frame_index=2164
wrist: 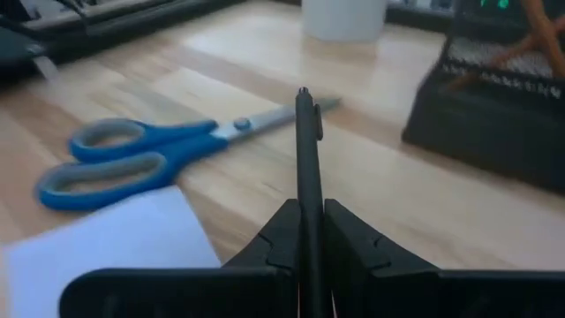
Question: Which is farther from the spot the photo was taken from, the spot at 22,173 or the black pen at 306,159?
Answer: the spot at 22,173

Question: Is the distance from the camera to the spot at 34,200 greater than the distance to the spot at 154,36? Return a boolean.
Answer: false

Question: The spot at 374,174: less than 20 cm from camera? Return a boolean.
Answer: true

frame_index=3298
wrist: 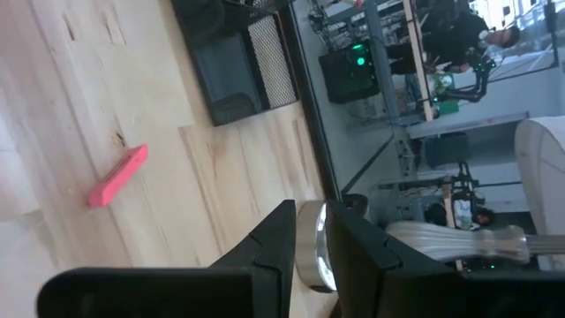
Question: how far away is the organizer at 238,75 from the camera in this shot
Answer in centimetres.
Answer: 33.0 cm

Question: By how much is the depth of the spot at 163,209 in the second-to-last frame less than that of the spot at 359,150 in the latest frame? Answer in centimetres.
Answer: 319.3 cm

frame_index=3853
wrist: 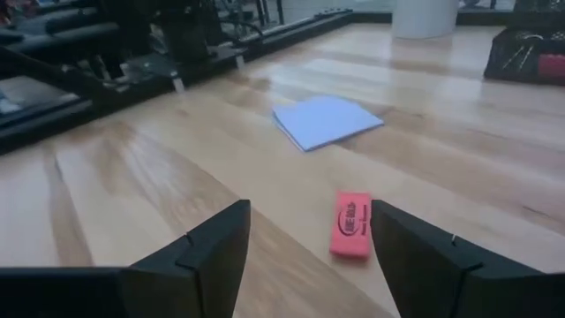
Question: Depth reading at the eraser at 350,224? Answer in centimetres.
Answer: 15.0 cm

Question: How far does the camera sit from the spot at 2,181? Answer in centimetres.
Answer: 26.5 cm

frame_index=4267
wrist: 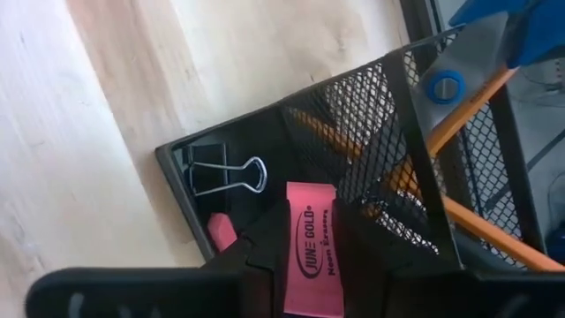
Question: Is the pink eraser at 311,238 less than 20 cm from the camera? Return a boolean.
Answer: true

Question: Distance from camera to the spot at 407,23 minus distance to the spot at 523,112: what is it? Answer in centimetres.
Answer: -209.3 cm

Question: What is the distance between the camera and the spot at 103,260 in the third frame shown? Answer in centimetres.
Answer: 16.6 cm

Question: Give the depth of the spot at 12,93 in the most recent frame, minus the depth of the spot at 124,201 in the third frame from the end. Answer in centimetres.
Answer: -9.1 cm

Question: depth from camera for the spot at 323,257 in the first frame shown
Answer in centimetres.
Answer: 8.9 cm

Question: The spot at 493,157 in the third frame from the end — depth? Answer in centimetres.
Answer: 396.8 cm

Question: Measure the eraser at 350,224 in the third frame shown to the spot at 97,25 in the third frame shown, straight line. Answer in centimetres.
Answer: 88.6 cm

